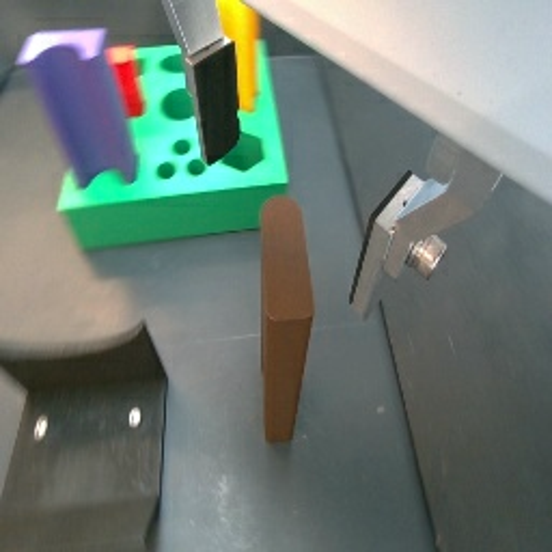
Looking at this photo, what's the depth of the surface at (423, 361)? approx. 0.287 metres
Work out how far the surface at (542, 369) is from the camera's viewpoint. approx. 0.224 metres
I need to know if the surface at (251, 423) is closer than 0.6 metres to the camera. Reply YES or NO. YES
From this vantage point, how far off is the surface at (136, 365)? approx. 0.274 metres
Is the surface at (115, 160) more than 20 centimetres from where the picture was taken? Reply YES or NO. YES
